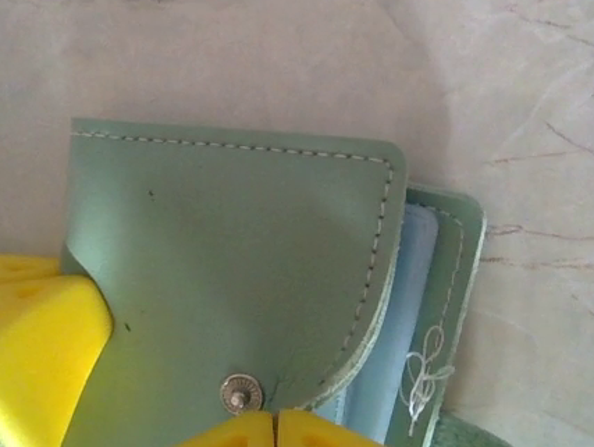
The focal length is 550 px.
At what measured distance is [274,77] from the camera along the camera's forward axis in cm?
10.9

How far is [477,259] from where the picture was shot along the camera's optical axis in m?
0.097

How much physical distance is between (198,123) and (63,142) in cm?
3.6

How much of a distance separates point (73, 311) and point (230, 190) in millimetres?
41

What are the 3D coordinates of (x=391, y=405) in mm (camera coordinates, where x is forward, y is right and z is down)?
(101, 17, 34)

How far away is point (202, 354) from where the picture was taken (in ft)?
0.343

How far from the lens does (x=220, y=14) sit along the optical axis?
4.39 inches

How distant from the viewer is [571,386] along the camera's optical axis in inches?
3.93

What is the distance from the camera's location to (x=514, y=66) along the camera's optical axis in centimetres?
9.7

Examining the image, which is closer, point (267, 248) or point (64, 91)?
point (267, 248)

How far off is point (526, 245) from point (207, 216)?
58 millimetres

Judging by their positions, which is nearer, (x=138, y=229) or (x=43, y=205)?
(x=138, y=229)

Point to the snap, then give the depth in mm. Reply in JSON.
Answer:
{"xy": [241, 390], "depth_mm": 102}

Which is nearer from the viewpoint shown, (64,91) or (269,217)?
(269,217)

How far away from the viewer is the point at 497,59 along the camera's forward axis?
0.098m

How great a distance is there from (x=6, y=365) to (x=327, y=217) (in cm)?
6.1

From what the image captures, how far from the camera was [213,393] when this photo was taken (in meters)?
0.104

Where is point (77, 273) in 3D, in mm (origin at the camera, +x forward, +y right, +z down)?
(114, -47, 11)
